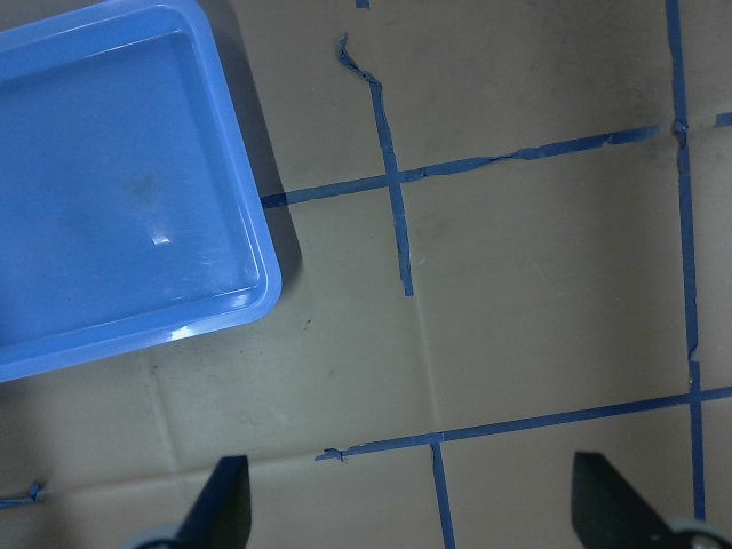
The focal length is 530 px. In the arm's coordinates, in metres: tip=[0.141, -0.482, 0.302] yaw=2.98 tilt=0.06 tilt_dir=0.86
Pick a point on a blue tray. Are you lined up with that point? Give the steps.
Blue tray: pixel (135, 245)
Where the gripper would land: (394, 290)
Error right in the picture ≈ -0.224 m
Error up in the picture ≈ 0.044 m
Picture right, in the arm's axes = (cos(yaw), sin(yaw)) = (cos(2.98), sin(2.98)) = (-0.987, 0.161)
Picture up, in the arm's axes = (-sin(yaw), cos(yaw)) = (-0.161, -0.987)
Move = error right × picture right + error up × picture up = -0.224 × (-0.987, 0.161) + 0.044 × (-0.161, -0.987) = (0.214, -0.079) m
Goal = tip + move = (0.141, -0.482) + (0.214, -0.079) = (0.355, -0.561) m
Distance to move = √(0.214² + (-0.079)²) = 0.228 m
Lined up (within 0.02 m)? 0.228 ≥ 0.02, so no
